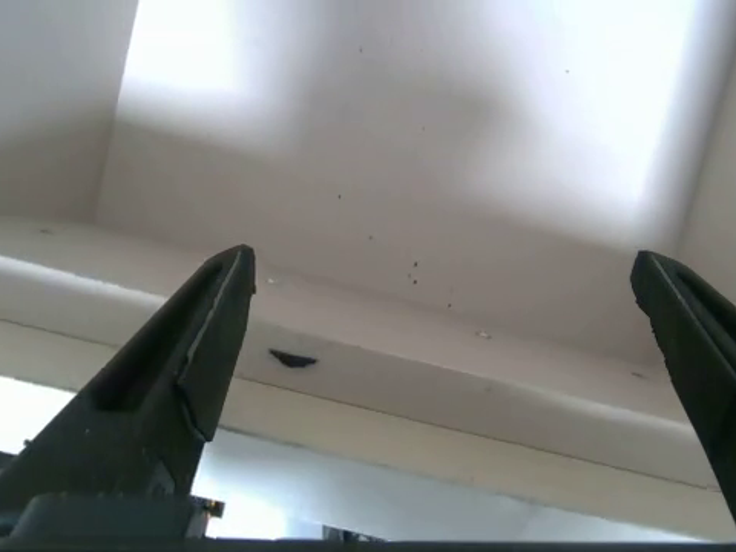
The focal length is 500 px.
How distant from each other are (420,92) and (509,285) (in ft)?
0.406

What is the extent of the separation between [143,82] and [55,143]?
0.210 feet

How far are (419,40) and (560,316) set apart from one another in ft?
0.592

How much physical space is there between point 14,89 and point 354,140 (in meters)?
0.158

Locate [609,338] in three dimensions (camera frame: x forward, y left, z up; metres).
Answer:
(0.284, -0.145, -0.037)

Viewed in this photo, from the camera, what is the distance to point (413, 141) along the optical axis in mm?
285

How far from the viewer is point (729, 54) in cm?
26.1

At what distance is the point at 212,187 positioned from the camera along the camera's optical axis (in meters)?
0.294

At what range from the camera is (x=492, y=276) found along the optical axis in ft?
0.946

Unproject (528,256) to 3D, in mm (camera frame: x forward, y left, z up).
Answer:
(286, -95, 11)

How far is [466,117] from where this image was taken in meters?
0.282

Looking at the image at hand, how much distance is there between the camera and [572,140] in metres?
0.279

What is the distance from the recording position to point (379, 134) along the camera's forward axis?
11.24 inches

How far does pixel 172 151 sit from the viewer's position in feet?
0.963

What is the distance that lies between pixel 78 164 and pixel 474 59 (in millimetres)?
222

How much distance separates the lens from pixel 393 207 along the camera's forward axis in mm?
289

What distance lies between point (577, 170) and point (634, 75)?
0.207ft

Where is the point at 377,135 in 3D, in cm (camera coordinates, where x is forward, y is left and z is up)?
(28.6, -0.6, 8.1)
